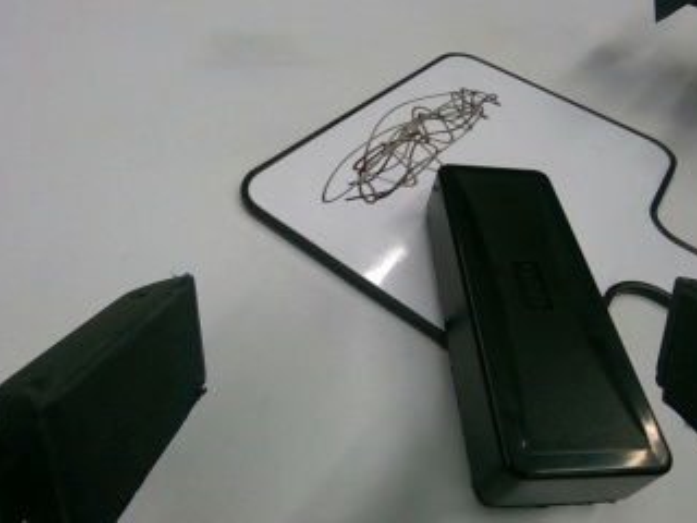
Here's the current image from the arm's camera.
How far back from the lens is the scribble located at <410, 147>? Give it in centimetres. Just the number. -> 24.7
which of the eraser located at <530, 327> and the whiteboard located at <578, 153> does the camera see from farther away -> whiteboard
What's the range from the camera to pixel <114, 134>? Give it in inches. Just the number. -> 9.5
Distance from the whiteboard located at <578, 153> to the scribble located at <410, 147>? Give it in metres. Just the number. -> 0.097
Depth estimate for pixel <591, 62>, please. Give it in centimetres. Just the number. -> 34.0
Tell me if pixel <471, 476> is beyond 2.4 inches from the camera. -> Yes.
